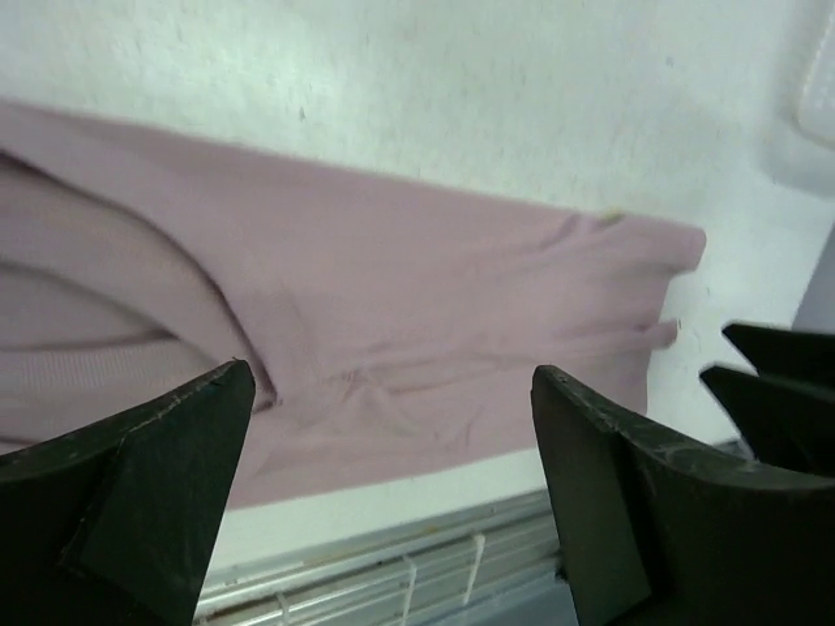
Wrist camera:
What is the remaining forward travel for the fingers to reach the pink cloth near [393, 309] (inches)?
4

